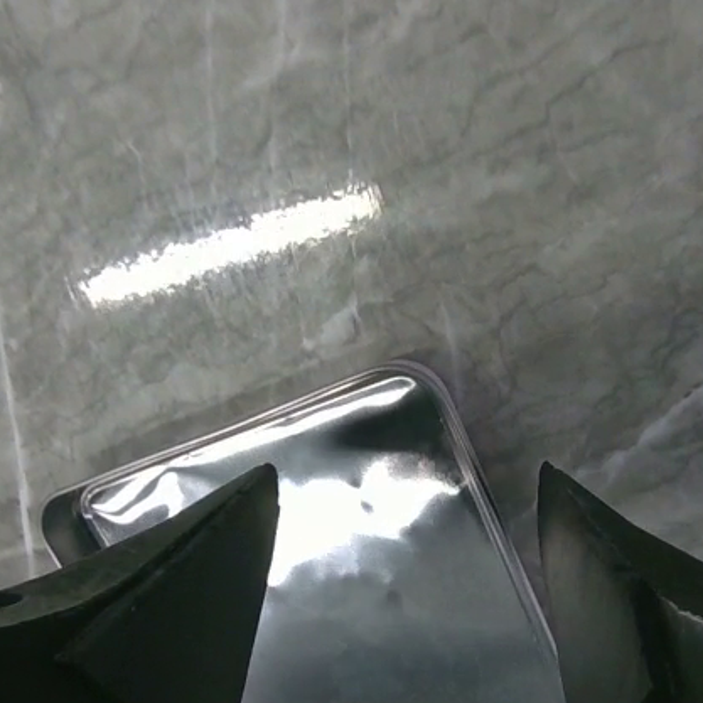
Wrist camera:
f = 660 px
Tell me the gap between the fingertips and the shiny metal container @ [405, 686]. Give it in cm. 7.3 cm.
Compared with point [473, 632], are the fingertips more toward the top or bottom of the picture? Top.
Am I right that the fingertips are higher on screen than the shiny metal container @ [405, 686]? Yes.
